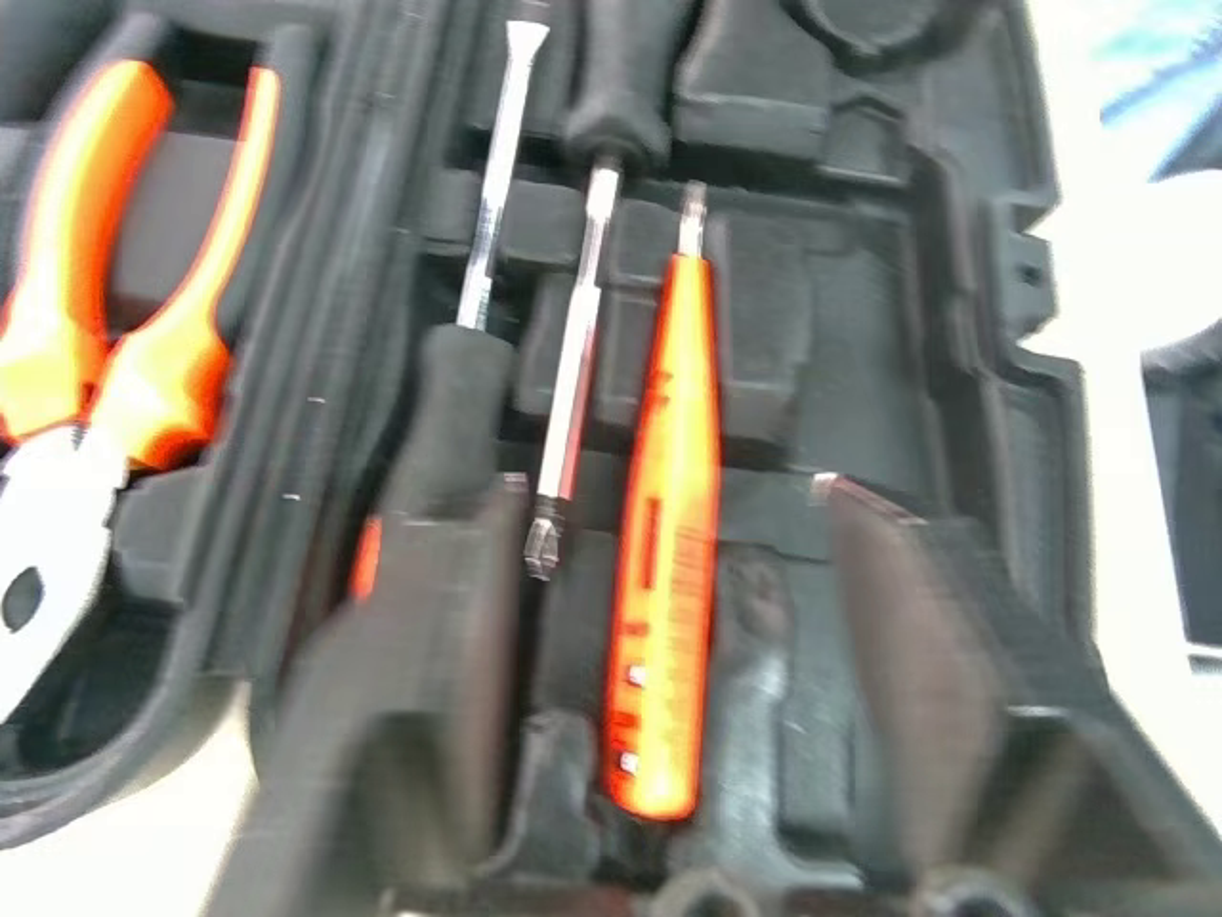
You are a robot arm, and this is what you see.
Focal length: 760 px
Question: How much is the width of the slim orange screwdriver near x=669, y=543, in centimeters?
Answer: ~1.7cm.

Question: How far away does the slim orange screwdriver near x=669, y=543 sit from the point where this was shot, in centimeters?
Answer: ~13.2cm.

